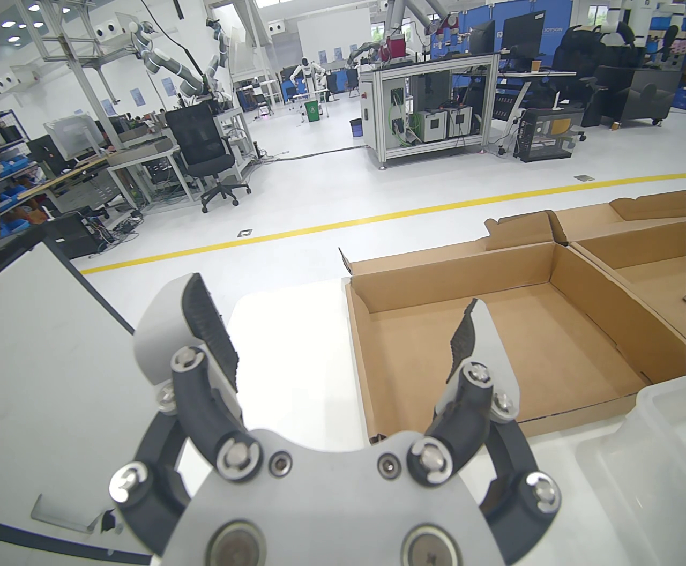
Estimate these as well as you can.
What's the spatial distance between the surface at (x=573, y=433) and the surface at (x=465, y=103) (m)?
around 3.620 m

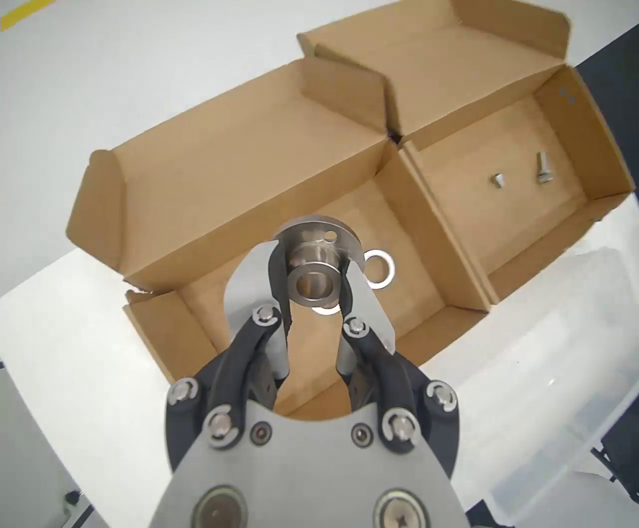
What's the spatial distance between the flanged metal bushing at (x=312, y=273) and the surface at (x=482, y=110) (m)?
around 0.371 m

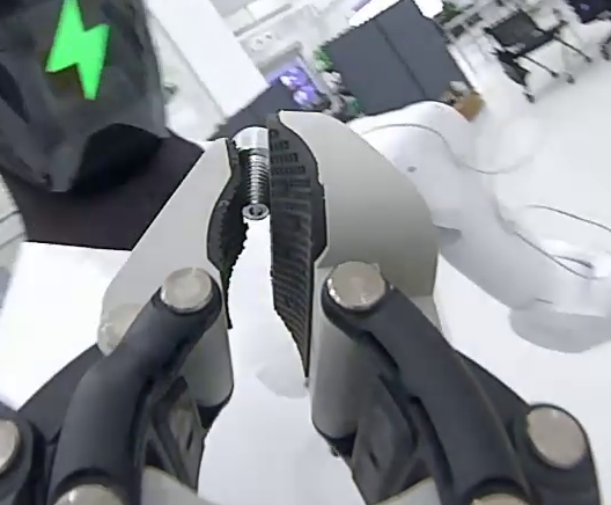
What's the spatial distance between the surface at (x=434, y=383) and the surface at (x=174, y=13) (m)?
around 5.304 m

